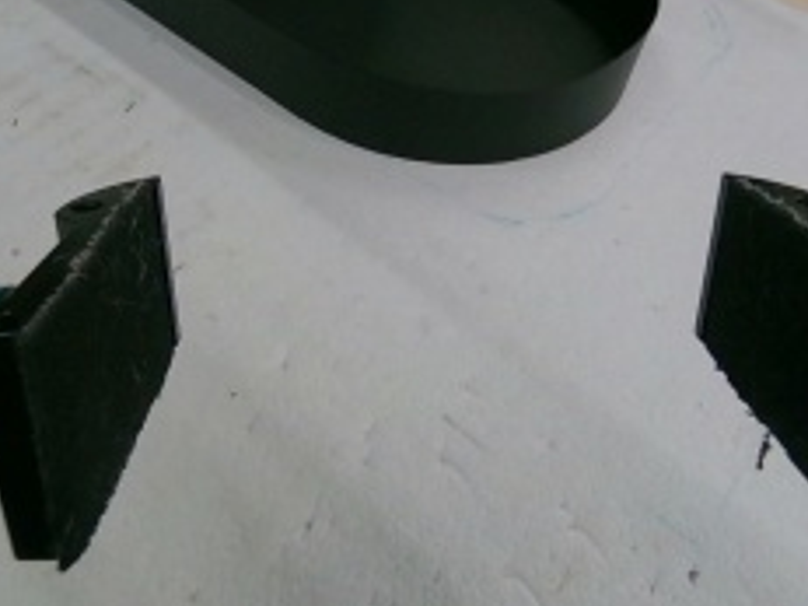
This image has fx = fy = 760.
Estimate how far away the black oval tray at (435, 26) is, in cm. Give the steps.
True span ≈ 19.2 cm
Opposite edges: (131, 3), (655, 3)
Apparent span = 655 - 131 = 524 px
Distance from the camera = focal length · true span / apparent span = 760 · 19.2 / 524 = 27.8 cm
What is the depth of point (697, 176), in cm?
25.6
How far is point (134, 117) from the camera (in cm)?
24.7
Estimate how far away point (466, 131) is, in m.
0.24
